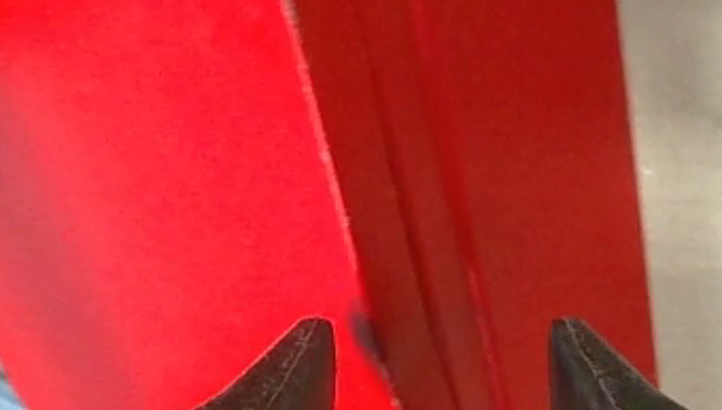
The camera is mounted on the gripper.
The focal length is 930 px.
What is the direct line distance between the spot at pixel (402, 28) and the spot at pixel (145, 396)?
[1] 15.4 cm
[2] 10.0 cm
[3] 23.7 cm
[1]
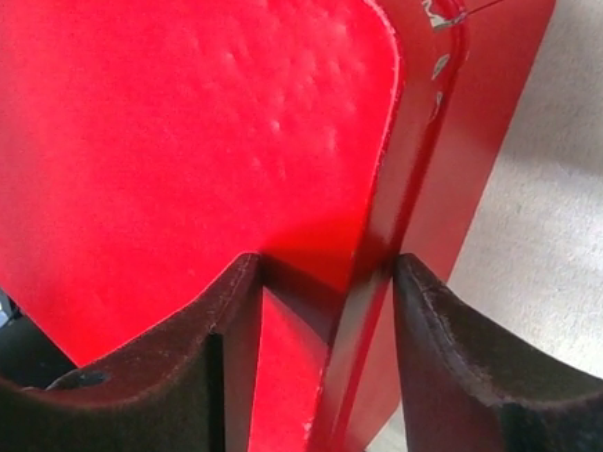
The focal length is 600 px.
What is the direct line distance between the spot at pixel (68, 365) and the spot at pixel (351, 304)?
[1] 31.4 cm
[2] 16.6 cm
[1]
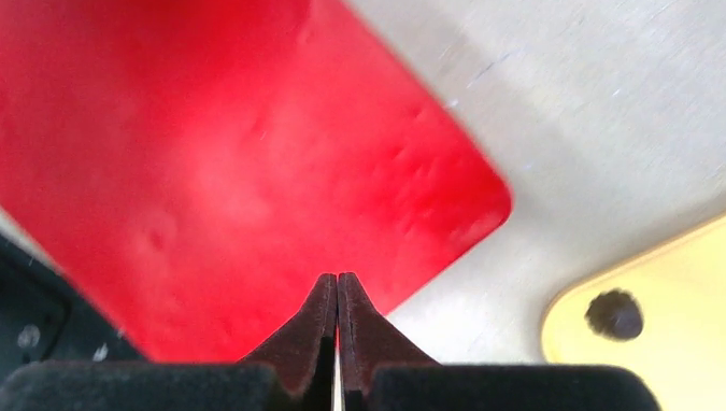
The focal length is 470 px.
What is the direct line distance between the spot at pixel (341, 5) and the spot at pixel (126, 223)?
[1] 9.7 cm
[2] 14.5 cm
[2]
